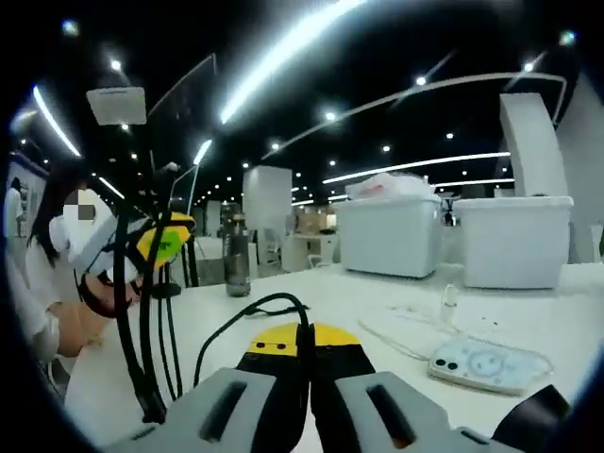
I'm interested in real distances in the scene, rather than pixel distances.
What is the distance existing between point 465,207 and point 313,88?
9.771 ft

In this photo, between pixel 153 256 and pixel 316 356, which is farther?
pixel 153 256

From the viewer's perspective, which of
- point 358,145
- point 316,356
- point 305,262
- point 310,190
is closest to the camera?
point 316,356

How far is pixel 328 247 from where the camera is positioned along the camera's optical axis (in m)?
3.132

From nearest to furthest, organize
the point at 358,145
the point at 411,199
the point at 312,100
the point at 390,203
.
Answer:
the point at 411,199 → the point at 390,203 → the point at 312,100 → the point at 358,145

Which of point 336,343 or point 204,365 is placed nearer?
point 336,343

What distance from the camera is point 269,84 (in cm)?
238.7

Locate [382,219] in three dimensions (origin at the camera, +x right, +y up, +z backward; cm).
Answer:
(24.1, 2.5, -65.4)

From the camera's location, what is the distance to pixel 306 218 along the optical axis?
4.598 m

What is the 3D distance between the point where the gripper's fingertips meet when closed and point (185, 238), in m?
0.121

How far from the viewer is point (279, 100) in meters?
2.809

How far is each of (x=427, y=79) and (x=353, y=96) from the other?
1244mm

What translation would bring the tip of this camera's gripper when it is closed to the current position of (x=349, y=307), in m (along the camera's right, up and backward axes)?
(0.074, -0.128, -0.297)

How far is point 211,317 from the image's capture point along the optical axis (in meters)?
0.347

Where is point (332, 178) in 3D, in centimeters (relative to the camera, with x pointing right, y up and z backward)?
(59.4, 140.2, -569.0)

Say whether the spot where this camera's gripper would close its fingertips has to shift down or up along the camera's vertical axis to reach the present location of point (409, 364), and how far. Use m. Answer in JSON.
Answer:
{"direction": "down", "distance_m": 0.126}

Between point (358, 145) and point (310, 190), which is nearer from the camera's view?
point (358, 145)

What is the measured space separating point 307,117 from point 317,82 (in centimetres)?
94.3

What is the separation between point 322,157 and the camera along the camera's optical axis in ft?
16.798

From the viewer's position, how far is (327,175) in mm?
5765

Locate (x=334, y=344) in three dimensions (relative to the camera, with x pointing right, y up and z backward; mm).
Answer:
(10, -54, -80)

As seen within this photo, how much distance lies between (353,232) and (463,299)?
0.479 meters

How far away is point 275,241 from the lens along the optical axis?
4.822 metres

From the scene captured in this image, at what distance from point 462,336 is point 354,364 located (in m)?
0.295

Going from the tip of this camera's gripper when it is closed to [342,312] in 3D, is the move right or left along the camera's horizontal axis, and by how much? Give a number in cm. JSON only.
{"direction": "right", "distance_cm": 5.2}

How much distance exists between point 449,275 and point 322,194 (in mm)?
5364

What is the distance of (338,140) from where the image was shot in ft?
13.823
